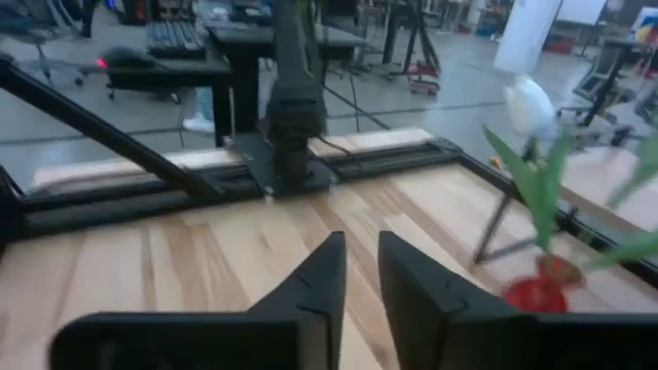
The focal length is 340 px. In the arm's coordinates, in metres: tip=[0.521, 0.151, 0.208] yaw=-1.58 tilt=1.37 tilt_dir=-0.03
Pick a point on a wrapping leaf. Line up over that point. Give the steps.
Wrapping leaf: at (638, 248)
Where the gripper would land: below the picture
Error right in the picture ≈ 0.221 m
Error up in the picture ≈ 0.098 m
Picture right, in the arm's axes = (cos(yaw), sin(yaw)) = (cos(-1.58), sin(-1.58)) = (-0.009, -1.000)
Picture up, in the arm's axes = (-sin(yaw), cos(yaw)) = (1.000, -0.009)
Move = error right × picture right + error up × picture up = 0.221 × (-0.009, -1.000) + 0.098 × (1.000, -0.009) = (0.096, -0.222) m
Goal = tip + move = (0.521, 0.151) + (0.096, -0.222) = (0.617, -0.071) m
Length of the move = √(0.096² + (-0.222)²) = 0.242 m
Lined up already (within 0.02 m)? 0.242 ≥ 0.02, so no
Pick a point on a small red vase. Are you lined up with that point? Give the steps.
Small red vase: at (533, 293)
Where the gripper would land: below the picture
Error right in the picture ≈ 0.186 m
Error up in the picture ≈ 0.117 m
Picture right, in the arm's axes = (cos(yaw), sin(yaw)) = (cos(-1.58), sin(-1.58)) = (-0.009, -1.000)
Picture up, in the arm's axes = (-sin(yaw), cos(yaw)) = (1.000, -0.009)
Move = error right × picture right + error up × picture up = 0.186 × (-0.009, -1.000) + 0.117 × (1.000, -0.009) = (0.115, -0.187) m
Goal = tip + move = (0.521, 0.151) + (0.115, -0.187) = (0.636, -0.036) m
Length of the move = √(0.115² + (-0.187)²) = 0.220 m
Lined up (within 0.02 m)? 0.220 ≥ 0.02, so no
